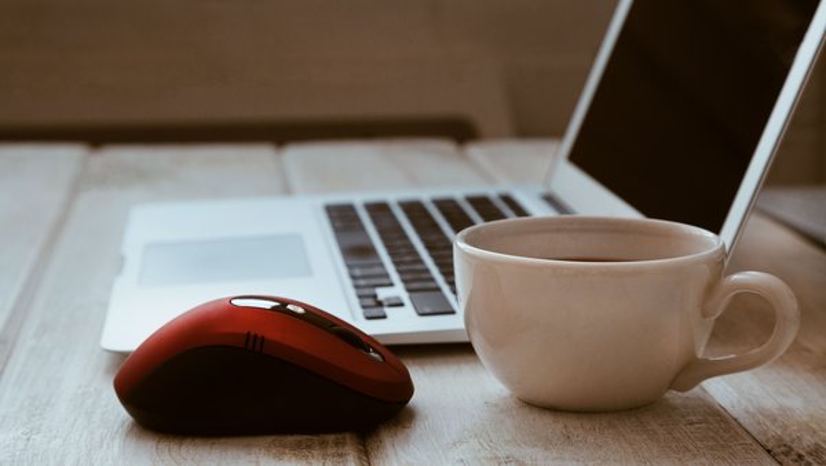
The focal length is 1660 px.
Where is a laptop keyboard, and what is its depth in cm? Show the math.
Location: (406, 250)
Opposite edges: (347, 270), (522, 207)
Size in the image = √((522 − 347)² + (270 − 207)²) = 186 px
Real size ≈ 9.1 cm
Depth = focal length × real size / size in the image = 1660 × 9.1 / 186 = 81.2 cm
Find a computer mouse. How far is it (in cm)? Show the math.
Location: (260, 372)
Opposite edges: (117, 372), (409, 375)
Size in the image = √((409 − 117)² + (375 − 372)²) = 292 px
Real size ≈ 10.4 cm
Depth = focal length × real size / size in the image = 1660 × 10.4 / 292 = 59.1 cm
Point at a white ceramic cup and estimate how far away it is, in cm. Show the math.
Location: (603, 308)
Opposite edges: (457, 294), (799, 321)
Size in the image = √((799 − 457)² + (321 − 294)²) = 343 px
Real size ≈ 12.3 cm
Depth = focal length × real size / size in the image = 1660 × 12.3 / 343 = 59.5 cm
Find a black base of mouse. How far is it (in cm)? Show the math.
Location: (248, 399)
Opposite edges: (121, 399), (402, 407)
Size in the image = √((402 − 121)² + (407 − 399)²) = 281 px
Real size ≈ 10.0 cm
Depth = focal length × real size / size in the image = 1660 × 10.0 / 281 = 59.1 cm
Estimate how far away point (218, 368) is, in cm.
58.7
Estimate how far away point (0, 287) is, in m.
0.809
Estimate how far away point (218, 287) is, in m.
0.764
